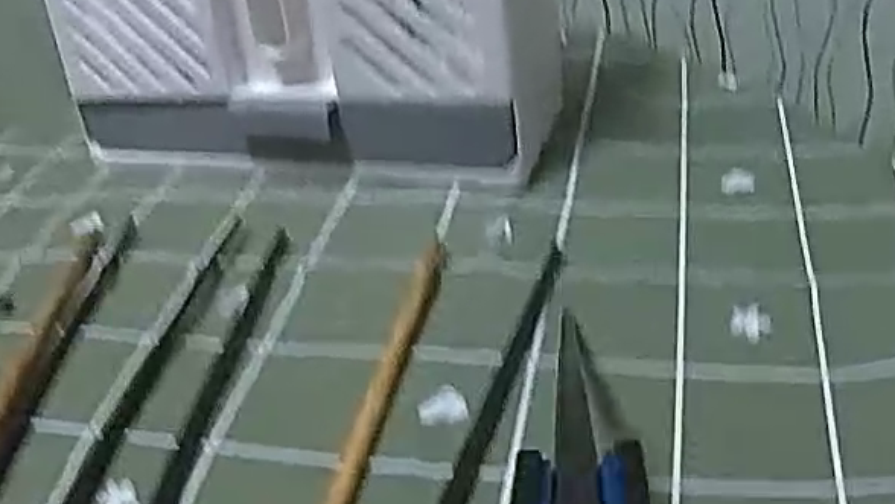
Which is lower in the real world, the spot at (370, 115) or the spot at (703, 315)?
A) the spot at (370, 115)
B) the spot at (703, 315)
B)
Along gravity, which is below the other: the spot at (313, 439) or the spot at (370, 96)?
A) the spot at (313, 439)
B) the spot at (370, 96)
A)
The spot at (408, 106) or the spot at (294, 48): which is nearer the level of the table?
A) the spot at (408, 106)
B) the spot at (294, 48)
A)
